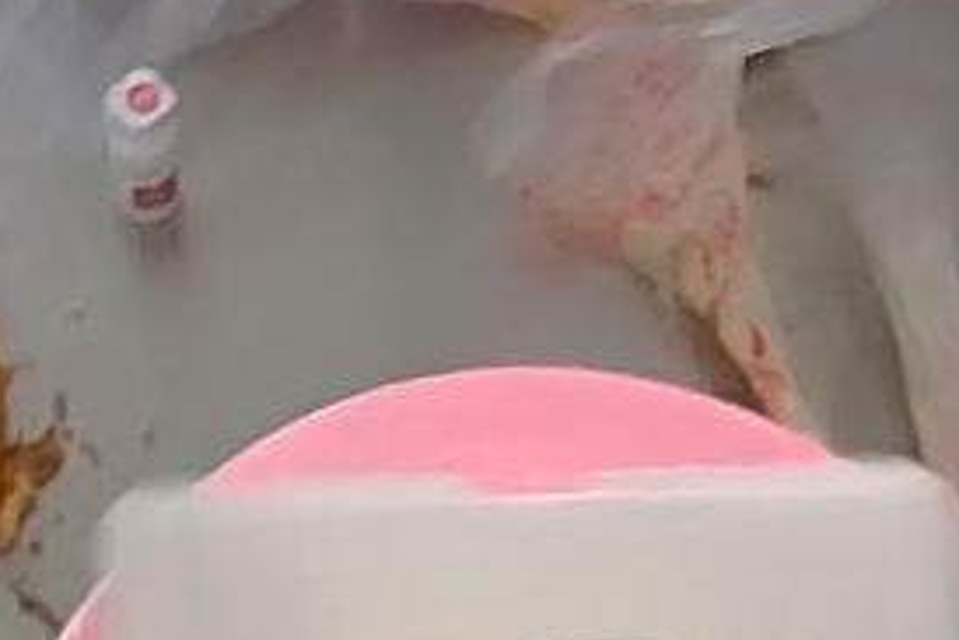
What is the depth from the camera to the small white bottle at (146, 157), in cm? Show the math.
Edge pixels: (141, 67), (143, 228)
True size across the line of sight ≈ 5.6 cm
Apparent size = sqrt((143 - 141)^2 + (228 - 67)^2) = 161 px
Focal length ≈ 1950 px
Distance from the camera = focal length * true size / apparent size = 1950 * 5.6 / 161 = 67.8 cm
